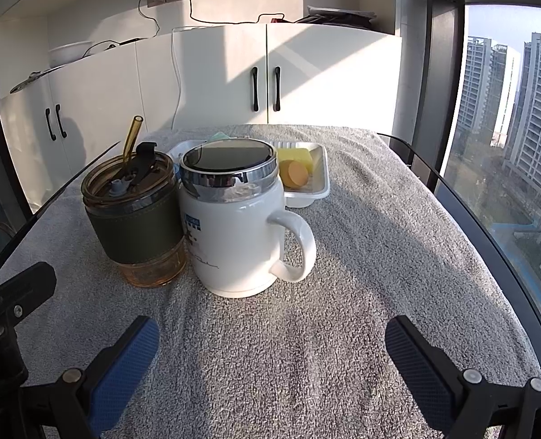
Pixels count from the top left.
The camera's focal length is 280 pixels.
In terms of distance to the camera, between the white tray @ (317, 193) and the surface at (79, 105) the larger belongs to the surface at (79, 105).
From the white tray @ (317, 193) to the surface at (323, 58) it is 54 cm.
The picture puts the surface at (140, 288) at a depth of 25 cm.
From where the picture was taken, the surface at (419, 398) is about 6 cm away.
